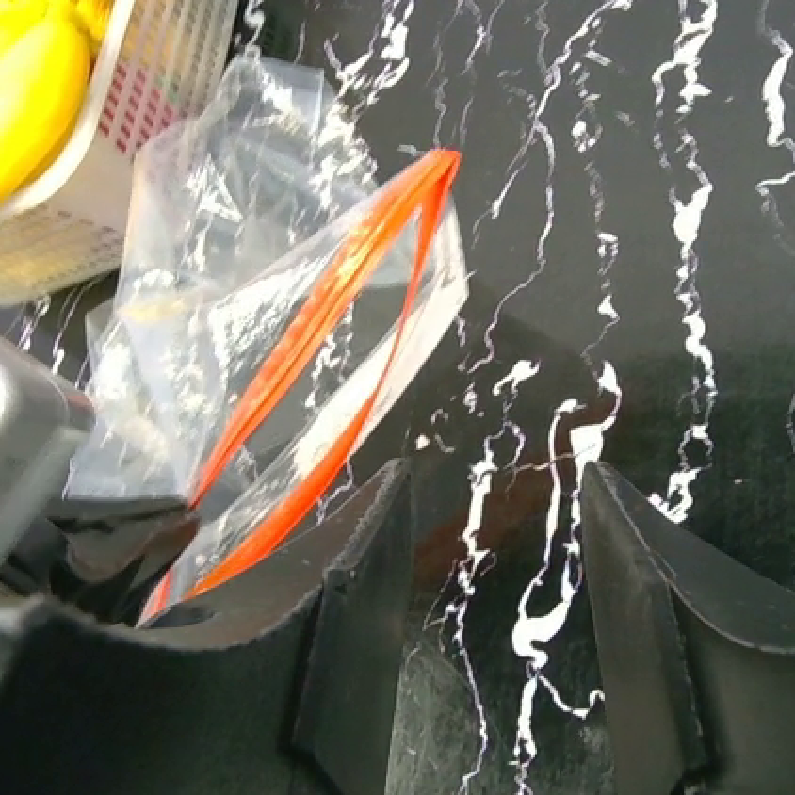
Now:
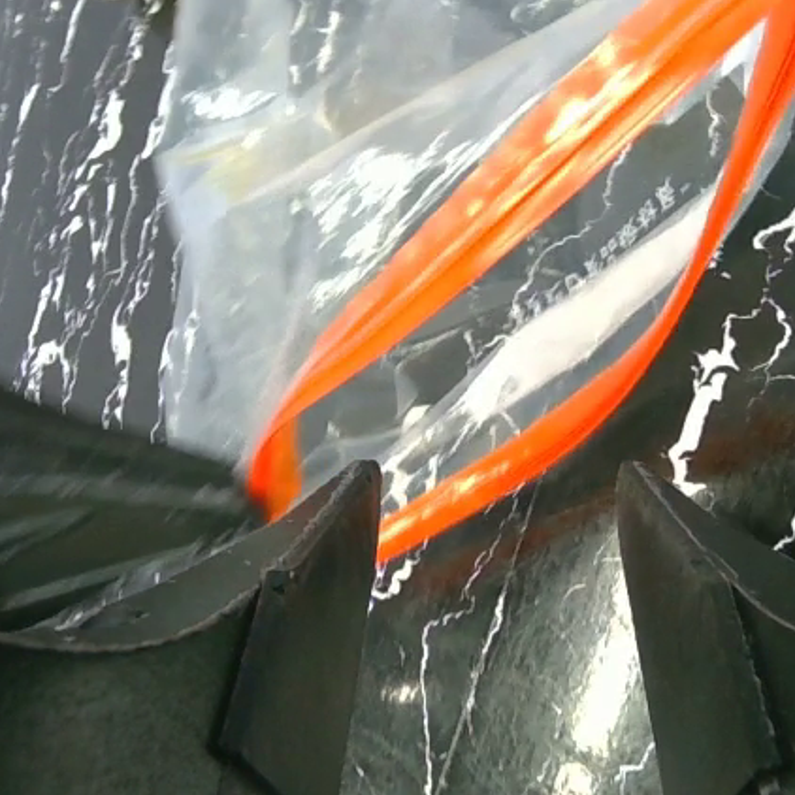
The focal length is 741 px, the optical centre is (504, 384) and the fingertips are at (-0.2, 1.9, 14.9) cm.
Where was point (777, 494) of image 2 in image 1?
[532, 541]
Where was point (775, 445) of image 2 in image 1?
[526, 511]
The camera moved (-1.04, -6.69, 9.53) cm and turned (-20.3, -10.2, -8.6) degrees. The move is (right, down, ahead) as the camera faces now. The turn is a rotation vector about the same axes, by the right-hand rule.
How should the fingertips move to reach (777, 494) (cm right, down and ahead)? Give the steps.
Same point in image 1: (532, 541)
Lens distortion: small
With the camera's turn undone = (532, 541) rotated by (20.3, 10.2, 8.6) degrees = (662, 289)
Parallax in y = 289 - 494 = -205 px
Pixels from centre = 289 - 384 = -95 px
Depth = (focal length × move down - pixels from centre × move ahead) / parallax = (741 × (-6.69) - (-95) × 9.53) / (-205) = (-4957.29 - (-905.35)) / (-205) = -4051.94 / (-205) = 19.8 cm
Right of the camera = (x - centre x) × depth / focal length = (777 - 504) × 19.8 / 741 = 7.3 cm
Down from the camera = (y - centre y) × depth / focal length = (494 - 384) × 19.8 / 741 = 2.9 cm
From the fingertips = (right, down, depth) - fingertips = (7.3, 2.9, 19.8) - (-0.2, 1.9, 14.9) = (7.5, 1.0, 4.9) cm
Between the fingers? no
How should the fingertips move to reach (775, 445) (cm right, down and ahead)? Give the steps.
Same point in image 1: (526, 511)
Lens distortion: small
With the camera's turn undone = (526, 511) rotated by (20.3, 10.2, 8.6) degrees = (662, 258)
Parallax in y = 258 - 445 = -187 px
Pixels from centre = 258 - 384 = -126 px
Depth = (focal length × move down - pixels from centre × move ahead) / parallax = (741 × (-6.69) - (-126) × 9.53) / (-187) = (-4957.29 - (-1200.78)) / (-187) = -3756.51 / (-187) = 20.1 cm
Right of the camera = (x - centre x) × depth / focal length = (775 - 504) × 20.1 / 741 = 7.4 cm
Down from the camera = (y - centre y) × depth / focal length = (445 - 384) × 20.1 / 741 = 1.7 cm
From the fingertips = (right, down, depth) - fingertips = (7.4, 1.7, 20.1) - (-0.2, 1.9, 14.9) = (7.6, -0.2, 5.2) cm
Between the fingers? no
